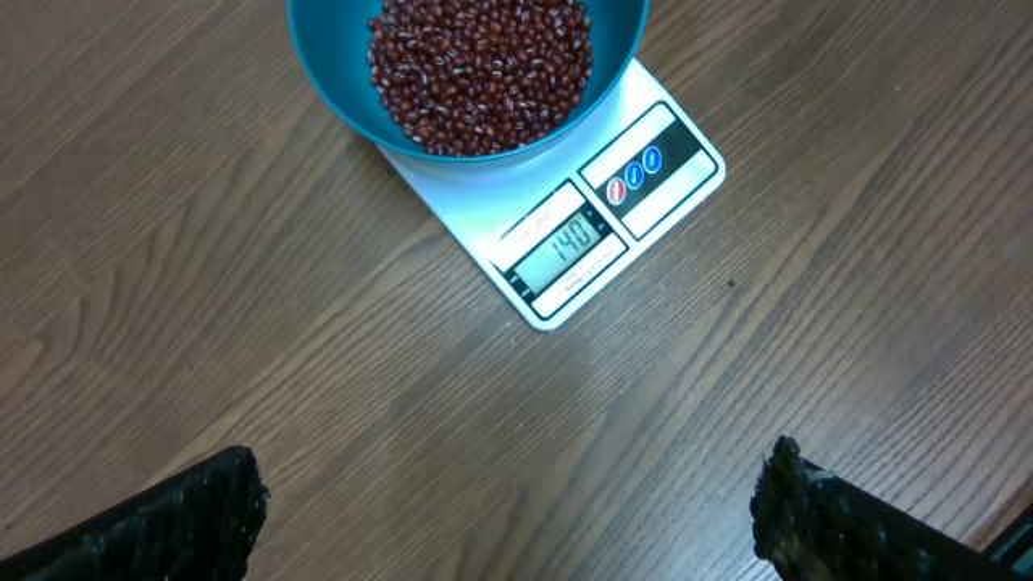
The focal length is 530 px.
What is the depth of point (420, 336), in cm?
33.0
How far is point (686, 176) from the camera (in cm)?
31.4
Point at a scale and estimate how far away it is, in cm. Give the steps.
Location: (554, 212)
Edge pixels: (462, 246), (656, 80)
Apparent span = √((656 - 462)² + (246 - 80)²) = 255 px
Actual span ≈ 15.3 cm
Depth = focal length × actual span / apparent span = 530 × 15.3 / 255 = 31.8 cm
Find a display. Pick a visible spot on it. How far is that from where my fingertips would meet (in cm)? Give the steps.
Where the fingertips would meet: pixel (513, 477), depth ≈ 9.5 cm
Display: pixel (572, 241), depth ≈ 31.3 cm
Forward = object depth - fingertip depth = 31.3 - 9.5 = 21.8 cm
Right of the fingertips ≈ 3.3 cm
Down from the fingertips ≈ -6.4 cm
Straight-line distance = √(forward² + right² + down²) = √(21.8² + 3.3² + (-6.4)²) = 23.0 cm
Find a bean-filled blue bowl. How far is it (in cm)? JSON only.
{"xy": [331, 33], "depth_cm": 26.8}
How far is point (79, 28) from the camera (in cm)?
36.2
